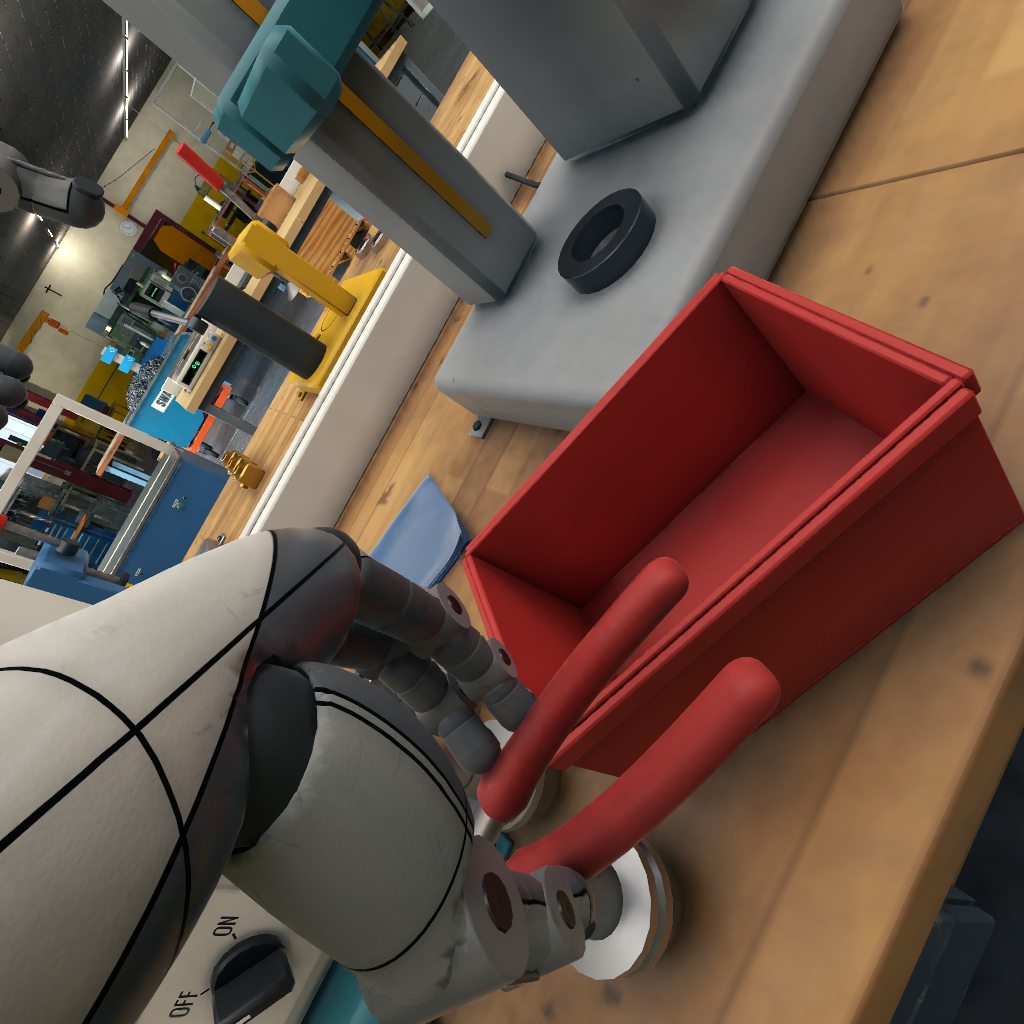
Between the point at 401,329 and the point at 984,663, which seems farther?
the point at 401,329

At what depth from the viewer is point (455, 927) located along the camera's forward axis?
0.09m

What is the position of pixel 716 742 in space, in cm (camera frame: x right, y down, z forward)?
(4.7, 5.3, 13.3)

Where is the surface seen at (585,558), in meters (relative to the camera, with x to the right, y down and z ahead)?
(0.048, 0.030, 0.380)

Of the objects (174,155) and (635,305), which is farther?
(174,155)

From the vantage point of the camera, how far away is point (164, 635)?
0.235ft

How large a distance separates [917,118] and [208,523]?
57.17 inches

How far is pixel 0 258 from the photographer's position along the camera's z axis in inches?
494.22

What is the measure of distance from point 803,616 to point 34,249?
2028.3 centimetres

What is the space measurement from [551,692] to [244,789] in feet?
0.40

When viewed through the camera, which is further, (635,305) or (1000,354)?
(635,305)

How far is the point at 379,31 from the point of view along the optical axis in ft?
42.04

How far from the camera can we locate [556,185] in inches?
23.02

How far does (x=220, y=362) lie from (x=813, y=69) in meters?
2.99

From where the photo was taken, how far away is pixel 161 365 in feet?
19.42

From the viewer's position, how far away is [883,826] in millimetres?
242

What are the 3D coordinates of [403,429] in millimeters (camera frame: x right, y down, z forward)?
(-147, -111, 784)

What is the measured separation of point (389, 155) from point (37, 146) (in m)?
15.11

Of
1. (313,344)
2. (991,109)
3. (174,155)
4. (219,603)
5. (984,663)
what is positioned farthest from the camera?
(174,155)

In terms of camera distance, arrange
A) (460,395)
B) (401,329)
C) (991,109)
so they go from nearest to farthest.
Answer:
(991,109), (460,395), (401,329)

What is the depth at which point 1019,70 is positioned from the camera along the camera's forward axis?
13.58 inches

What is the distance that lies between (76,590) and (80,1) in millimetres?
12968

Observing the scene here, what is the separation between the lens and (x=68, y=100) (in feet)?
36.31
